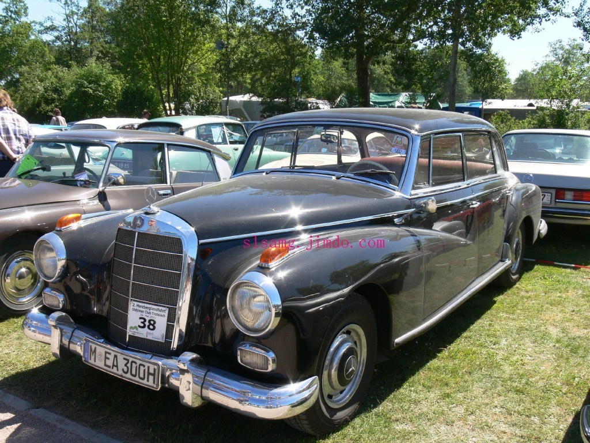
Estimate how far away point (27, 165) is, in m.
5.320
